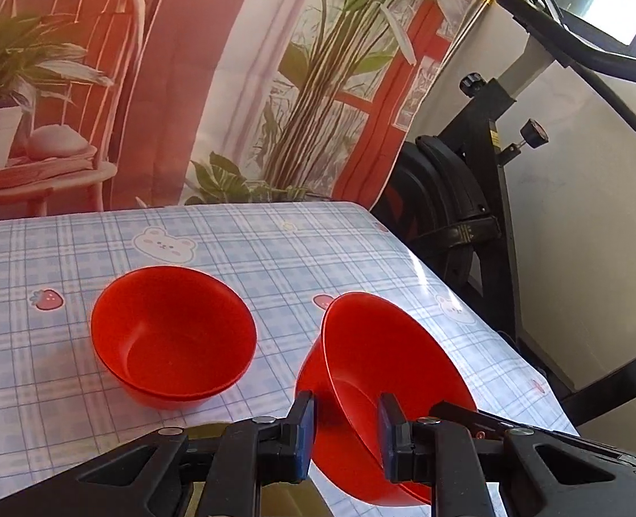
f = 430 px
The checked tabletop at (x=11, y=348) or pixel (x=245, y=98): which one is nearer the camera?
It's the checked tabletop at (x=11, y=348).
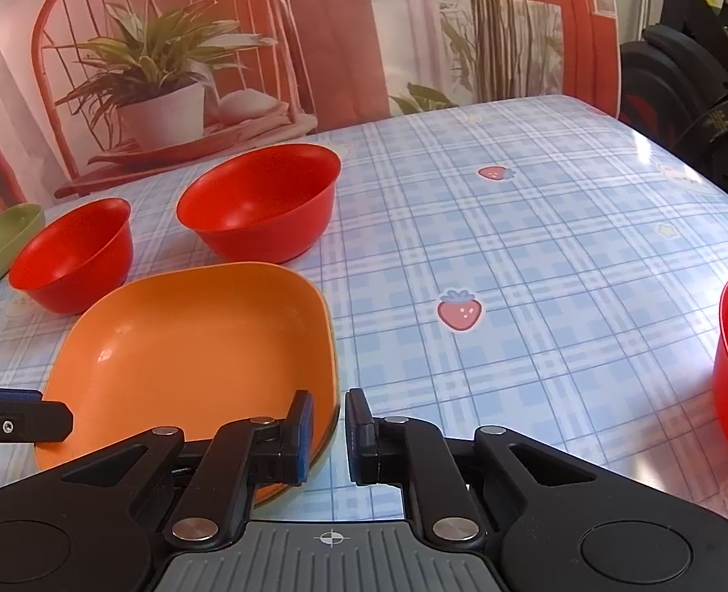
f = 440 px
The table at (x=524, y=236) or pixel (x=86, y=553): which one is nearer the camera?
It's pixel (x=86, y=553).
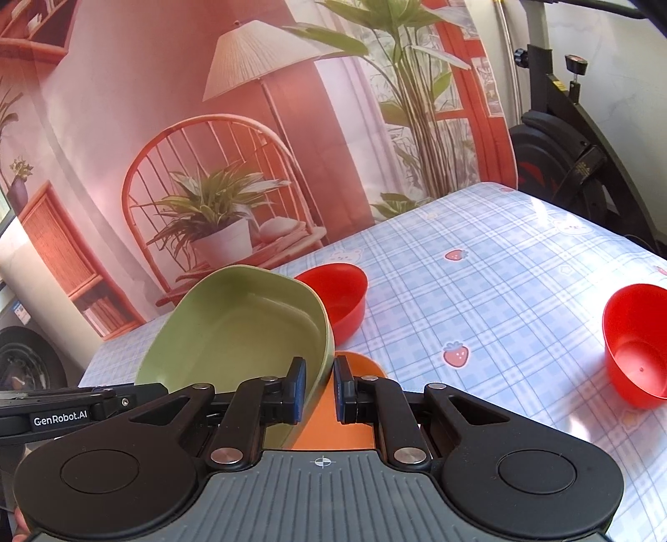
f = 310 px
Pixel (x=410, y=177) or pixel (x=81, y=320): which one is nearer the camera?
It's pixel (x=410, y=177).
